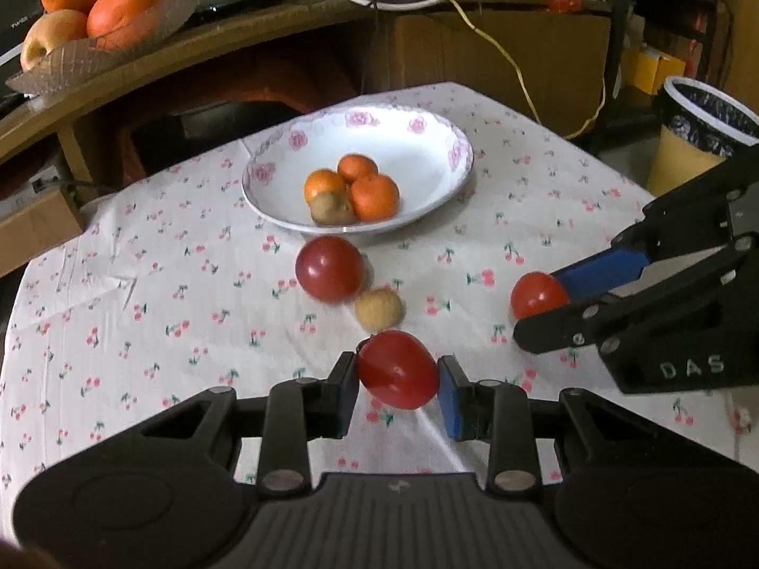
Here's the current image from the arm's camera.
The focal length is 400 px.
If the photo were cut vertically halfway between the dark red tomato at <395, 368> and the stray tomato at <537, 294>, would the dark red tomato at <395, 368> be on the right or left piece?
left
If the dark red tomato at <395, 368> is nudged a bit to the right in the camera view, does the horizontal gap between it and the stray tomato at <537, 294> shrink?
yes
